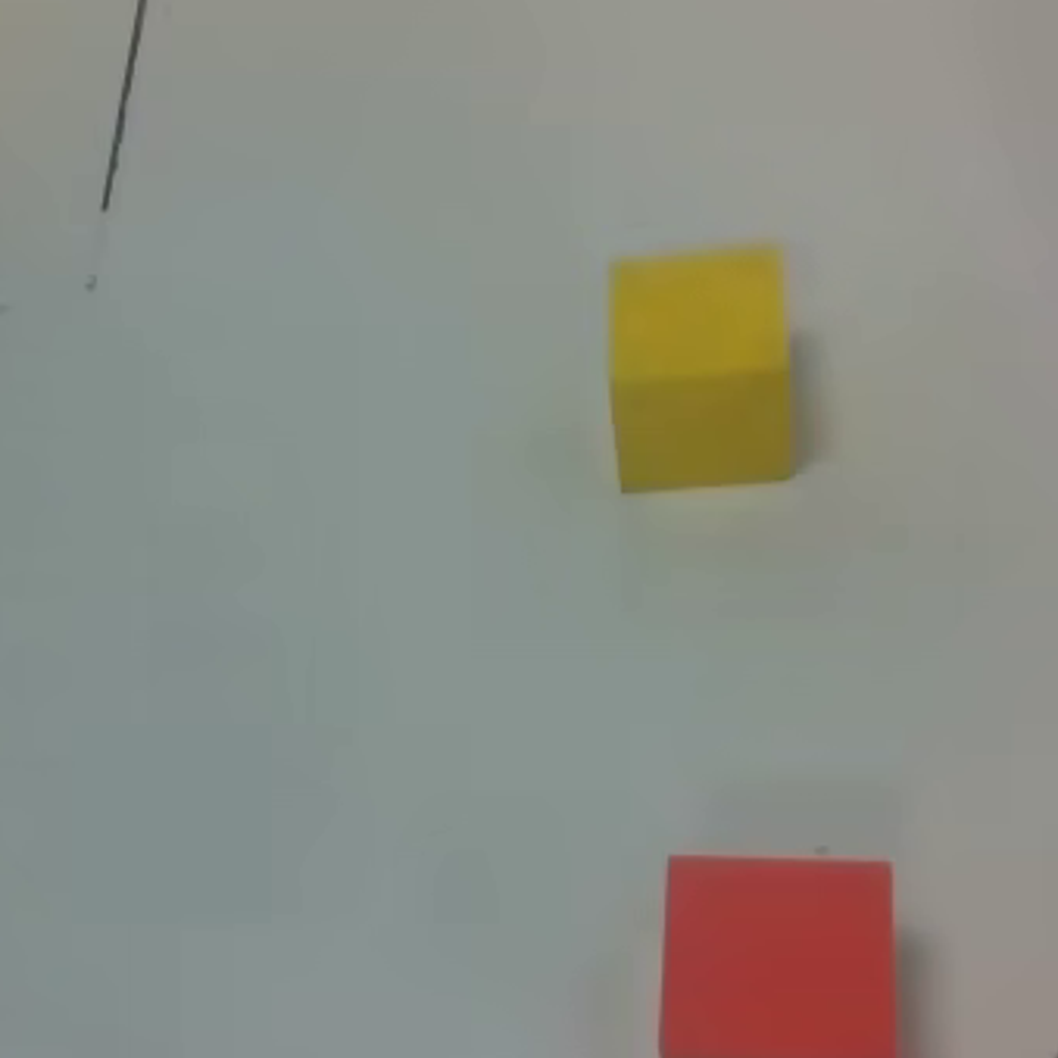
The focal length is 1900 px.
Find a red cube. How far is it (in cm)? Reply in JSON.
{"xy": [778, 994], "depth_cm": 31.2}
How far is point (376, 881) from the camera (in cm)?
38.1
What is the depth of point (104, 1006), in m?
0.37
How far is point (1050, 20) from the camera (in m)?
0.49
